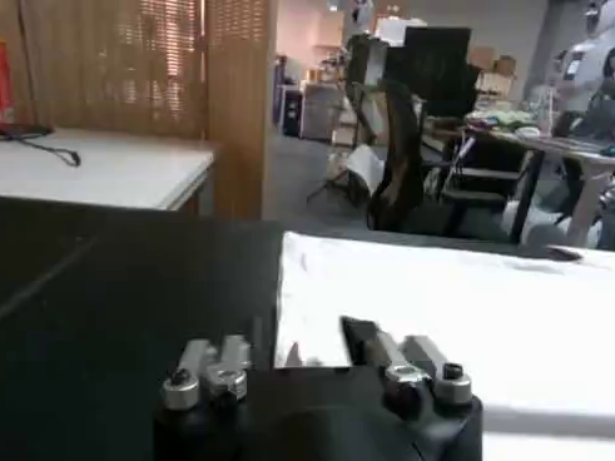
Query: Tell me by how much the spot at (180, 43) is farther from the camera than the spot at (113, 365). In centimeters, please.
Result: about 91.6 centimetres
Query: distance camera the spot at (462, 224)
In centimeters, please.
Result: about 162.1 centimetres
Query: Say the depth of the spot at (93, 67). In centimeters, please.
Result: about 119.8 centimetres
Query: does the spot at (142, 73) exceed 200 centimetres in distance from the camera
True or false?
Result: false
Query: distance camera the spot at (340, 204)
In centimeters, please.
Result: about 353.5 centimetres
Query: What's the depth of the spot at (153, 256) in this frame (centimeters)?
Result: about 43.0 centimetres
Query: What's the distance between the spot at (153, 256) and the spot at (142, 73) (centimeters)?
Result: about 98.3 centimetres
